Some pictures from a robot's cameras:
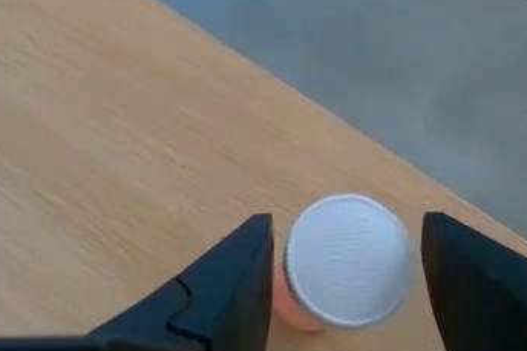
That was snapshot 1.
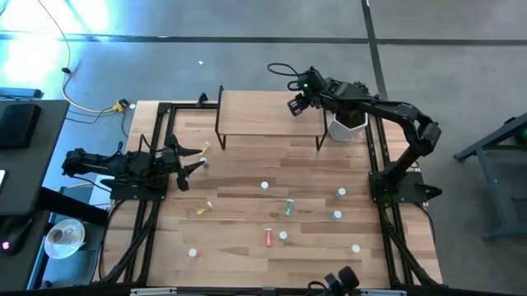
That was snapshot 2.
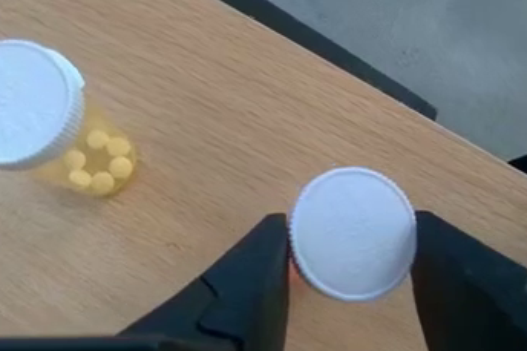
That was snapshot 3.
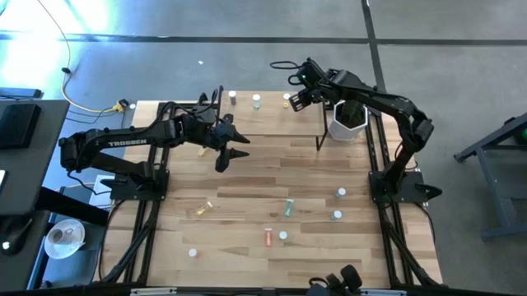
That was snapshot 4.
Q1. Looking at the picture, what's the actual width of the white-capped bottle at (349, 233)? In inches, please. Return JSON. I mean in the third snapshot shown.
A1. {"estimate_in": 1.0}

